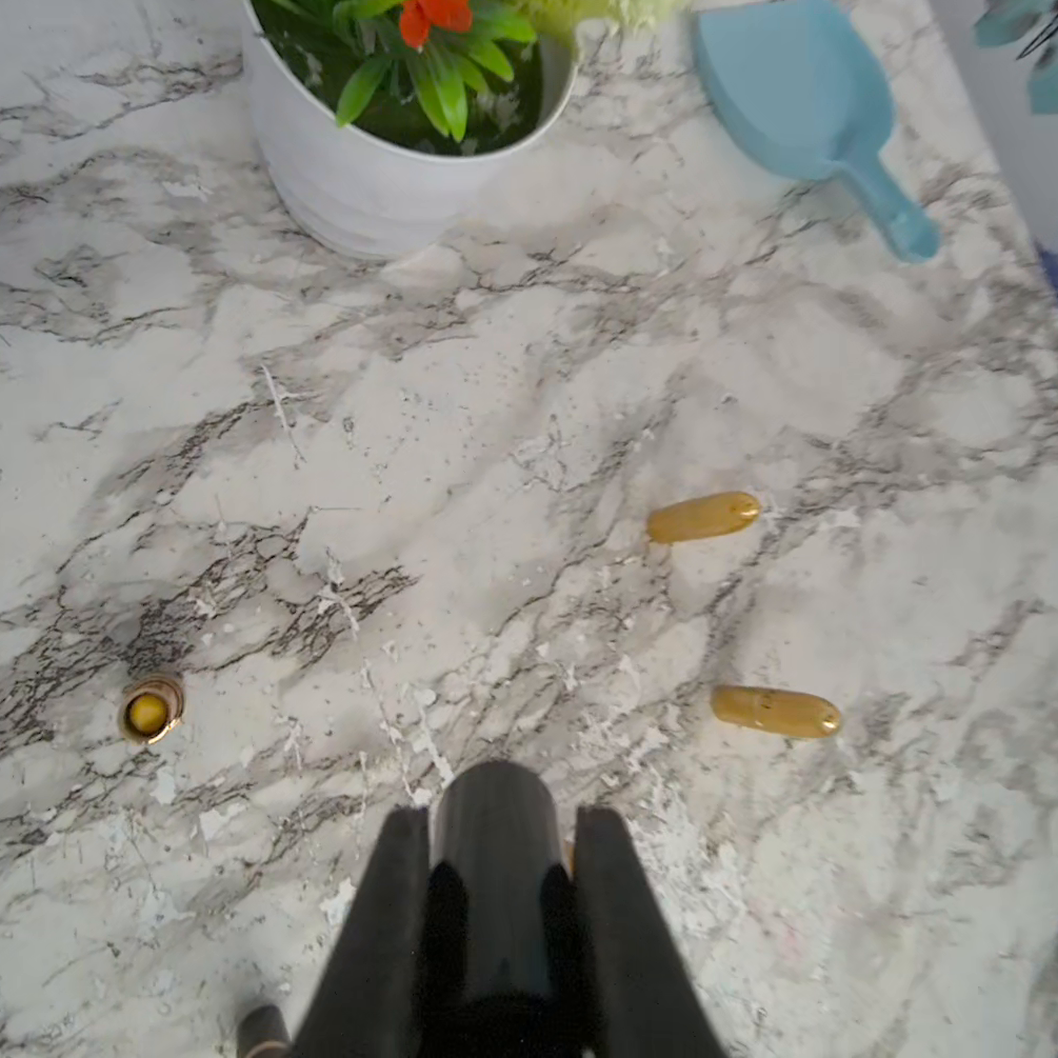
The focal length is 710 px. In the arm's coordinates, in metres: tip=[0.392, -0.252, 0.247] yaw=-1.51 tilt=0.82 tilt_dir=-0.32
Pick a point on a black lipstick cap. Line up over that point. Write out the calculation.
Black lipstick cap: pixel (492, 849)
Where the gripper would land: (487, 839)
Offset right in the picture ≈ -0.004 m
Offset up in the picture ≈ 0.001 m
Picture right, in the arm's axes = (cos(yaw), sin(yaw)) = (cos(-1.51), sin(-1.51)) = (0.061, -0.998)
Picture up, in the arm's axes = (-sin(yaw), cos(yaw)) = (0.998, 0.061)
Move = offset right * picture right + offset up * picture up = -0.004 * (0.061, -0.998) + 0.001 * (0.998, 0.061) = (0.001, 0.004) m
New position = tip + move = (0.392, -0.252) + (0.001, 0.004) = (0.393, -0.248) m
Distance to move = sqrt(0.001^2 + 0.004^2) = 0.004 m
Already lined up (within 0.02 m)? 0.004 < 0.02, so yes
